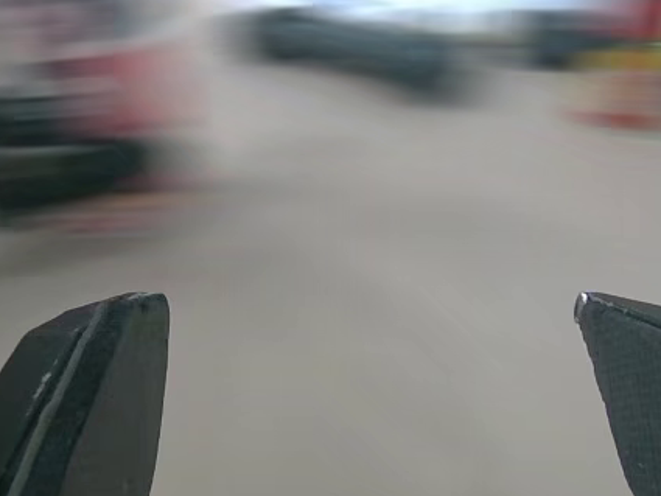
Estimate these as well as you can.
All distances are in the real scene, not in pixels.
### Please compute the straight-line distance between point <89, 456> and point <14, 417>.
0.3 inches

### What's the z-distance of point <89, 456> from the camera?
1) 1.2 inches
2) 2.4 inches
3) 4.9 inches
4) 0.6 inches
2)

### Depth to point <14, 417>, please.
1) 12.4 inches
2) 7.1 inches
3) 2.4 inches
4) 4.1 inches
3)

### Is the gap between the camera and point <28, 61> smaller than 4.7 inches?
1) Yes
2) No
2)

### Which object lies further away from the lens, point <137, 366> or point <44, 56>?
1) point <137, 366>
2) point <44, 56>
2)

